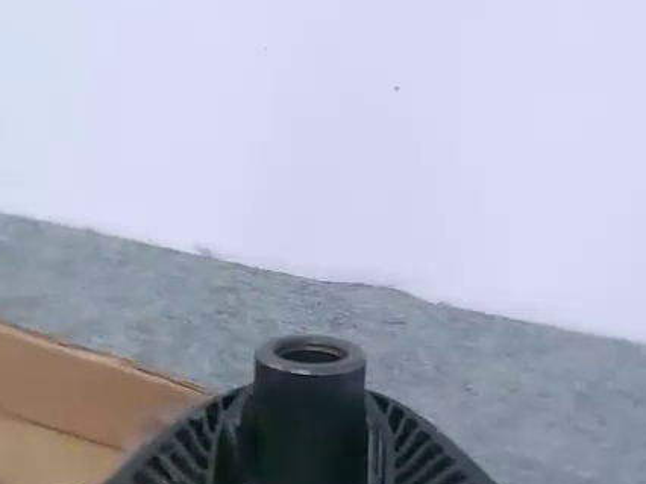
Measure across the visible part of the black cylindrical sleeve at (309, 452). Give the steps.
True size ≈ 2.1 cm
Opposite edges: (240, 452), (367, 452)
Apparent size = 367 − 240 = 127 px
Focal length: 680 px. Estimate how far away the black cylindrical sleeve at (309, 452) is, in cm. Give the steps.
Depth = focal length × true size ÷ apparent size = 680 × 2.1 ÷ 127 = 11.2 cm
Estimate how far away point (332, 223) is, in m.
0.446
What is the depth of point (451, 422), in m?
0.342
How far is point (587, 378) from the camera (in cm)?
41.2
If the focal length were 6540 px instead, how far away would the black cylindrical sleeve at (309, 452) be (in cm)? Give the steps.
Depth = focal length × true size ÷ apparent size = 6540 × 2.1 ÷ 127 = 108.1 cm
